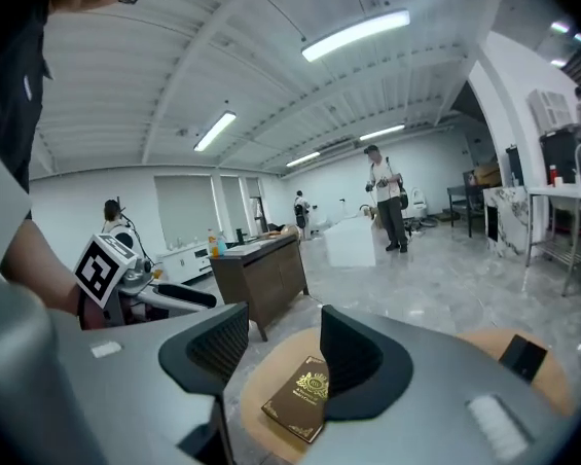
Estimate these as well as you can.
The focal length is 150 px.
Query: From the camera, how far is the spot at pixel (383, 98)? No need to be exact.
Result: I'd say 225 cm.
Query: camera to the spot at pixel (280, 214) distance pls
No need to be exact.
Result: About 578 cm from the camera.
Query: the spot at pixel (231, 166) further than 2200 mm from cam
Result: Yes
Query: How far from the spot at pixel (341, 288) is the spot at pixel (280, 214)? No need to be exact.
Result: It's about 440 cm.
